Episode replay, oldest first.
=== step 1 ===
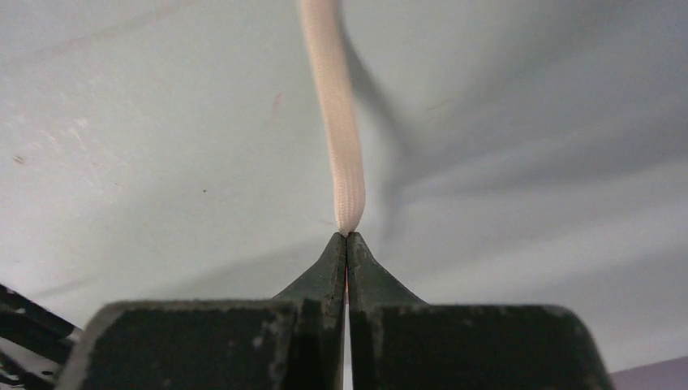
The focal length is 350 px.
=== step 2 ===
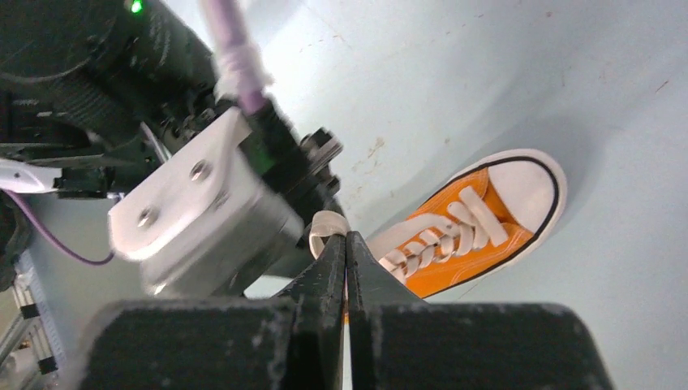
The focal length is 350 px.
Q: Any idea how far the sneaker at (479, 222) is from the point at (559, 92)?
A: approximately 5.3in
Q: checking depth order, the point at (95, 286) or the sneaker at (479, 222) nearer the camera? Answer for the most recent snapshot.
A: the sneaker at (479, 222)
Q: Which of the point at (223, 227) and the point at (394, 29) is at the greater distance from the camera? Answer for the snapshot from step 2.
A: the point at (394, 29)
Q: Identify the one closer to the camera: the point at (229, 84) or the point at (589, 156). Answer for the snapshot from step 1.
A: the point at (229, 84)
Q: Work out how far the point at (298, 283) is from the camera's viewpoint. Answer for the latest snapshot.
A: approximately 3.5in
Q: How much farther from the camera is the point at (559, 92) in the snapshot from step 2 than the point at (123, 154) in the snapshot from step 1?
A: 6.2in
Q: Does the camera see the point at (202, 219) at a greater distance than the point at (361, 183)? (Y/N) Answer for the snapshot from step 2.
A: N
